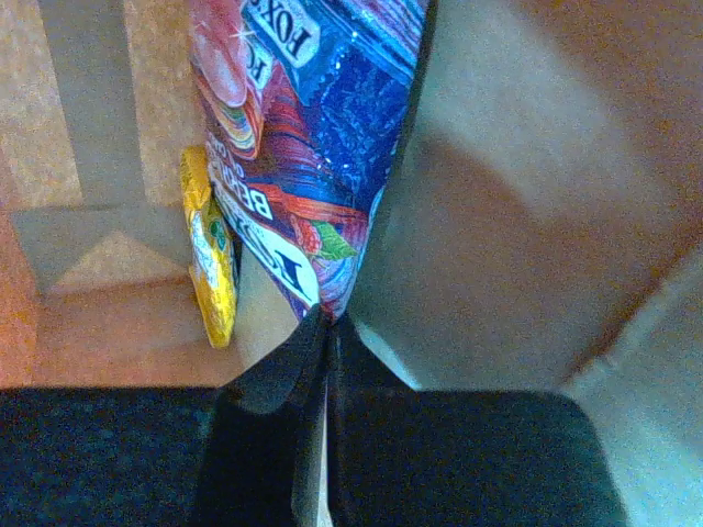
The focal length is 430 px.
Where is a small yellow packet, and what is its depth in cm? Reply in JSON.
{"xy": [213, 271], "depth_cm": 21.0}
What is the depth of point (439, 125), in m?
0.10
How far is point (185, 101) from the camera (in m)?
0.20
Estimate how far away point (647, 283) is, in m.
0.07
